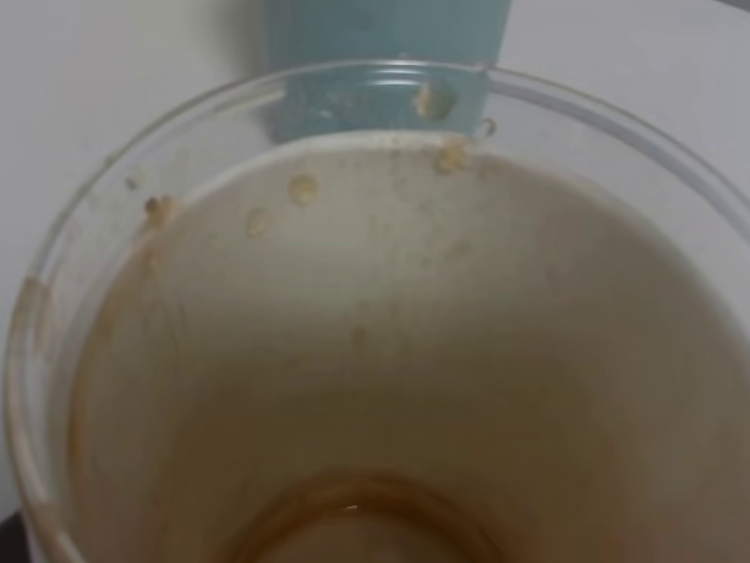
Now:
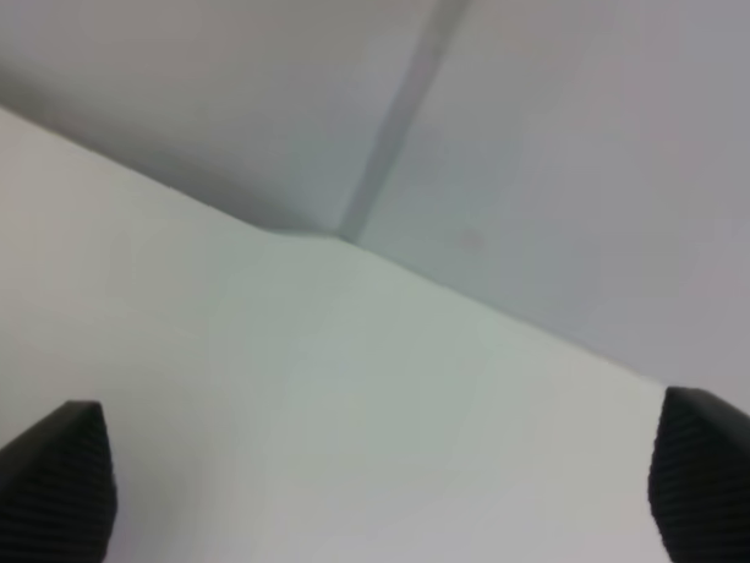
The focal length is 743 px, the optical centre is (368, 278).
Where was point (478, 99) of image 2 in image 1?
out of view
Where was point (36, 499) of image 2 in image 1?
on the gripper
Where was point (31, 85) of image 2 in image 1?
out of view
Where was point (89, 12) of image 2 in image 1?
out of view
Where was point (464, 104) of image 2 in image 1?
out of view
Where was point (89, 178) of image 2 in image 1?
out of view
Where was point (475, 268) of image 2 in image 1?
out of view
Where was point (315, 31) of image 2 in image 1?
out of view
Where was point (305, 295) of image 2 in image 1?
out of view
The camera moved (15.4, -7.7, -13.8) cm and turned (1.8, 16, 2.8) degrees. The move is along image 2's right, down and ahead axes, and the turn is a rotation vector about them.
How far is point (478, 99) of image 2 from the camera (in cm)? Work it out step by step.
Same point in image 1: out of view, so can't triangulate
Estimated depth ~ 40.9 cm
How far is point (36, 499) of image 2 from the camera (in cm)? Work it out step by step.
Same point in image 1: it moves with the camera, so can't triangulate
Estimated depth ~ 9.4 cm
